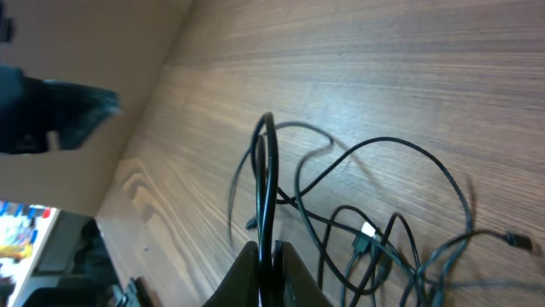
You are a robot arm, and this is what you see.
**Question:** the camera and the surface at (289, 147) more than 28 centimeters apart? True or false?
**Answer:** true

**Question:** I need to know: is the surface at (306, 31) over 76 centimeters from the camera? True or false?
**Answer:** false

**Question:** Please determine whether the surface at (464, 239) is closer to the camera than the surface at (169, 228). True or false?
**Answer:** true

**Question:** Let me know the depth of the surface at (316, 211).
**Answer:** around 33.0 centimeters

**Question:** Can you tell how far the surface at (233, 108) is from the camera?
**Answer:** around 51.4 centimeters

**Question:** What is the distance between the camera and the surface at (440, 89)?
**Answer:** around 27.7 centimeters

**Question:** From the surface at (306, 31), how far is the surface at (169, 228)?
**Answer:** around 43.8 centimeters

